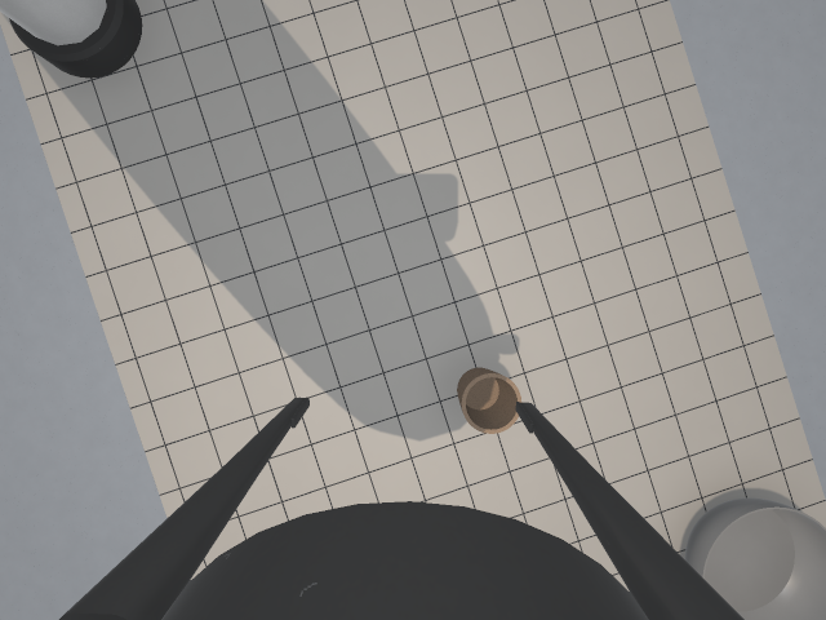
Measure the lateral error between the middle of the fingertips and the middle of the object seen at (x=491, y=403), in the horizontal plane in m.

Approximately 0.067m

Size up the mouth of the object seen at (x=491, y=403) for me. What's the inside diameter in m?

Approximately 0.039m

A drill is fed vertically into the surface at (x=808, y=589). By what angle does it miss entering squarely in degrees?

Approximately 64 degrees

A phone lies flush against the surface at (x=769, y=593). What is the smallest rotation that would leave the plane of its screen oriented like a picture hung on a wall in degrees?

Approximately 89 degrees

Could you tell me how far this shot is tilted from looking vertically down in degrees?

Approximately 1 degree

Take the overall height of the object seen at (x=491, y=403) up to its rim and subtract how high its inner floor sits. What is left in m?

Approximately 0.036m

